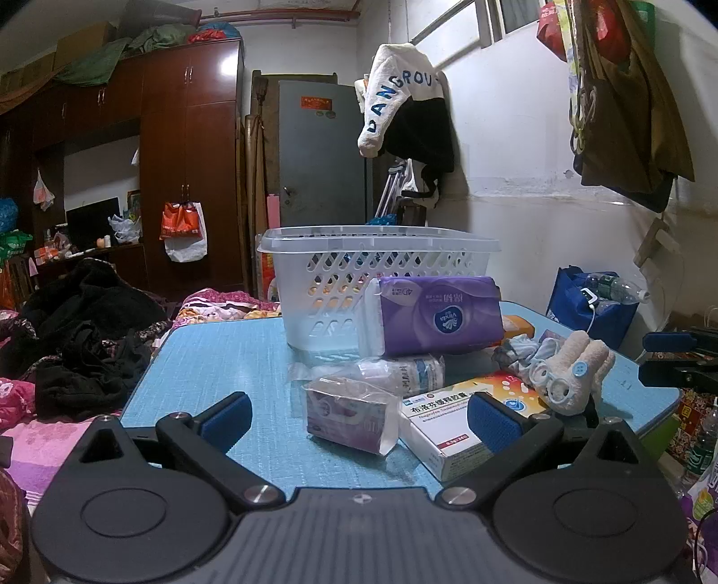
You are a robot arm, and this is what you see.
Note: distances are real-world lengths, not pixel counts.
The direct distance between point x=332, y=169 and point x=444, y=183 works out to 142cm.
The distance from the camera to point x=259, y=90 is 240cm.
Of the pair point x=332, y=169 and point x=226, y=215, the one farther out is point x=332, y=169.
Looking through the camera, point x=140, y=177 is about 196cm away.
